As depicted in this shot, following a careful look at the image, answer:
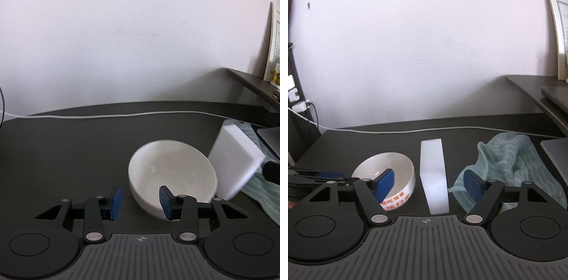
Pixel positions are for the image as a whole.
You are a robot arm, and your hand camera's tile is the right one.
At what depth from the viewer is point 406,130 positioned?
0.505 m

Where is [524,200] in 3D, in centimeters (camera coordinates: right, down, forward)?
(4.9, 3.0, 6.7)

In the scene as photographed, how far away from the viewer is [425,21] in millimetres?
346

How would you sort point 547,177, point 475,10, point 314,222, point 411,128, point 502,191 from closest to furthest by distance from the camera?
point 314,222 < point 502,191 < point 547,177 < point 475,10 < point 411,128

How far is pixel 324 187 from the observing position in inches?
3.07

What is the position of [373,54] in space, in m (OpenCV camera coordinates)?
(-0.163, -0.257, 0.422)

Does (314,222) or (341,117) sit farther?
(341,117)

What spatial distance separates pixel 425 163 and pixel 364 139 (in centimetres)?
36.3

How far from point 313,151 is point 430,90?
0.472 meters

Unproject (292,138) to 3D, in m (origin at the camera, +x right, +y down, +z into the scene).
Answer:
(-0.554, -0.008, 0.490)

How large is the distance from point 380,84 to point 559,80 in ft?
1.734

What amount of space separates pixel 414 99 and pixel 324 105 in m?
0.390

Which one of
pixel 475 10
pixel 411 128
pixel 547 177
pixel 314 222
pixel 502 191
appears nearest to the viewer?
pixel 314 222

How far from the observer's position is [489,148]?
1.042 ft

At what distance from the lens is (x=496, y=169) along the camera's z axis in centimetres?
26.0

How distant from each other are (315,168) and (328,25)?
479mm

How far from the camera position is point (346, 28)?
375 millimetres

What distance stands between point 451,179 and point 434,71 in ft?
0.976

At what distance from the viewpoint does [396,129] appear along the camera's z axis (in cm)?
51.4

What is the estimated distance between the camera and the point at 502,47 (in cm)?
34.7

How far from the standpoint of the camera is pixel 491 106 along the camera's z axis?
461 millimetres

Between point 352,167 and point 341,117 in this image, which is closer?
point 352,167

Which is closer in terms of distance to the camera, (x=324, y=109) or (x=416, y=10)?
(x=416, y=10)
